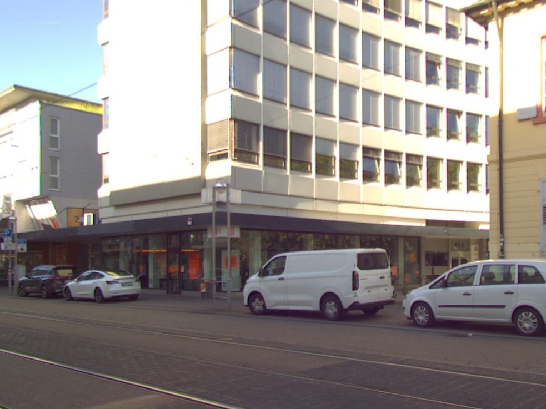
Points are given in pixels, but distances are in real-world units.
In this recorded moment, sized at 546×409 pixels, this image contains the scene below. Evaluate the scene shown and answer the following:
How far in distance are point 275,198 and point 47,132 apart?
69.9ft

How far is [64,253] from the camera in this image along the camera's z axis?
4115cm

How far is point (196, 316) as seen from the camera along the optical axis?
18.8m

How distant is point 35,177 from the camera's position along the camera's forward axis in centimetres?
4124

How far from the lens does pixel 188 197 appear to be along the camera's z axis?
91.0 feet

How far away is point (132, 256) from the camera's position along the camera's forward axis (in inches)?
1511

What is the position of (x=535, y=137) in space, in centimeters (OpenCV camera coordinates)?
(749, -187, 1542)

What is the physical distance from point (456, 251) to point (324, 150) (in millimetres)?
12257

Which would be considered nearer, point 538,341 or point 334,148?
point 538,341

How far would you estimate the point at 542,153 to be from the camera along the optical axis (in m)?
15.2

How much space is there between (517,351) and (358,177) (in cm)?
2206

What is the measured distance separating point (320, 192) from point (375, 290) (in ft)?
47.7

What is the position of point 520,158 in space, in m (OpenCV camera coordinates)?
(7.17, -1.30, 15.60)

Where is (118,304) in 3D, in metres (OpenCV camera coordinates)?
(-6.88, 4.39, 25.41)

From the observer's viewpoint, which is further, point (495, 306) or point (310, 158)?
point (310, 158)

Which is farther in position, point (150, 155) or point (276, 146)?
point (150, 155)

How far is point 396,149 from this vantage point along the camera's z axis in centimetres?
3288

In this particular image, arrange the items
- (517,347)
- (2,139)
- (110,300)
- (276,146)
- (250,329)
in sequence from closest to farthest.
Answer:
1. (517,347)
2. (250,329)
3. (110,300)
4. (276,146)
5. (2,139)

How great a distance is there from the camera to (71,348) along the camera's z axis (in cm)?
982

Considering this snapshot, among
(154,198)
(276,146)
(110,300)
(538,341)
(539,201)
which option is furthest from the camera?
(154,198)

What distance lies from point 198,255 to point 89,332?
2003 centimetres

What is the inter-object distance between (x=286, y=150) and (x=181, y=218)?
6211 mm

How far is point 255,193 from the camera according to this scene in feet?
86.8
